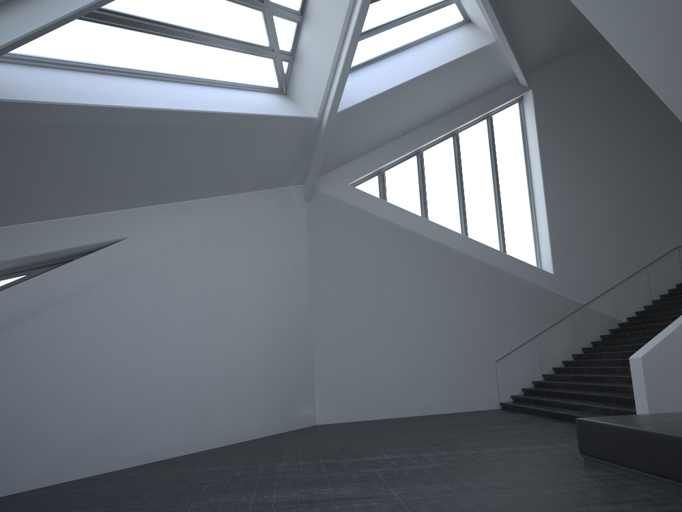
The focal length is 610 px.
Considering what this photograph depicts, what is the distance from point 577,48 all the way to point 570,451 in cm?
1551

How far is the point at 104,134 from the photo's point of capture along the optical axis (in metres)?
8.75

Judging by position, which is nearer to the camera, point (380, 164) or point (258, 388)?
point (258, 388)

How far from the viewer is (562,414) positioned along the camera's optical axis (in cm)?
1267

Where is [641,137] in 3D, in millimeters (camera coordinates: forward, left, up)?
(20305, -10050, 3963)

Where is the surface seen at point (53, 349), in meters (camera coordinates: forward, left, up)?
(8.40, 4.00, -1.31)

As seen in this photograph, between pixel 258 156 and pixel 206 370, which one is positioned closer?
pixel 206 370

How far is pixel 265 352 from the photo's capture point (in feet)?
42.8

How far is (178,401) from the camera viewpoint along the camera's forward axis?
1047 centimetres

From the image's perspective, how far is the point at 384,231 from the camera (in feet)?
53.1

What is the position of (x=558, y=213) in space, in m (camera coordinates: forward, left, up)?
(18.42, -6.59, 1.30)

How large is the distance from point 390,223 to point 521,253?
472 cm

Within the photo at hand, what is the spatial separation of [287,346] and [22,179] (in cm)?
722

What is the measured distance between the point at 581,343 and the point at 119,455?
44.5ft

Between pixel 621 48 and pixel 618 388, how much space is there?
672cm

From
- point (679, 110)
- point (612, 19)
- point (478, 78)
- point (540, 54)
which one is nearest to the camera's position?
point (612, 19)

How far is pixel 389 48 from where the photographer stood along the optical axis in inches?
613

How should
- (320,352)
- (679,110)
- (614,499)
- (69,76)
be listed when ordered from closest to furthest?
(614,499), (69,76), (679,110), (320,352)

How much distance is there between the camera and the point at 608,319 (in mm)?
18360

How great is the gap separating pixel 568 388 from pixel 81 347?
11.3 metres

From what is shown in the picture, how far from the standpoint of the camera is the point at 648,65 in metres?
11.3

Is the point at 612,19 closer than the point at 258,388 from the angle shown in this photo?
Yes

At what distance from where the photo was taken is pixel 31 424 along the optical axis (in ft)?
26.2
